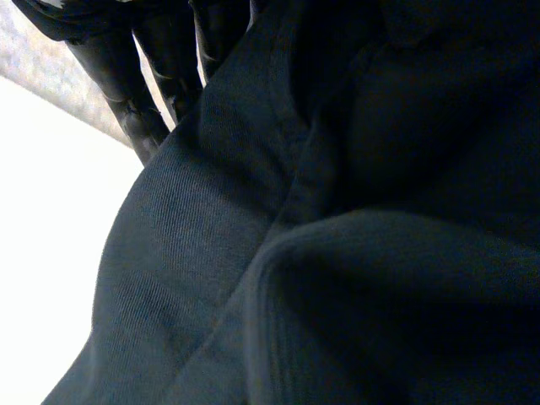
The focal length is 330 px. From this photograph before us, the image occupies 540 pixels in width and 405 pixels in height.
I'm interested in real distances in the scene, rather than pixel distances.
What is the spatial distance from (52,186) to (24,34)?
20.0 centimetres

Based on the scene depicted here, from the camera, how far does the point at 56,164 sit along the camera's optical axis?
1.470 feet

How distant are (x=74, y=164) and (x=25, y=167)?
5.9 centimetres

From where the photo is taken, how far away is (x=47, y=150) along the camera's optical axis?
44.4cm

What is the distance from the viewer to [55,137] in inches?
17.54

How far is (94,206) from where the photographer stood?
0.462m

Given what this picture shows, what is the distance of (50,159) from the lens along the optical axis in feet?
1.461

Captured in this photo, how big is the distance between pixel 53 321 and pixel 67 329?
0.022m

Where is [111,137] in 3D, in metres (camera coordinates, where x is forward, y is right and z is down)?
(0.482, -0.233, -0.099)

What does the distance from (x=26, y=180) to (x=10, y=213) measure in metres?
0.047

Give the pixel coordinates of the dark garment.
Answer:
[338, 254]

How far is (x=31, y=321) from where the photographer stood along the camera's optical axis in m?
0.440

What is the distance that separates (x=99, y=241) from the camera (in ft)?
1.527

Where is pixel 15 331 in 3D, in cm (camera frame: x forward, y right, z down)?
(43.3, -33.7, 16.6)

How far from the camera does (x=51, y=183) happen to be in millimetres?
447
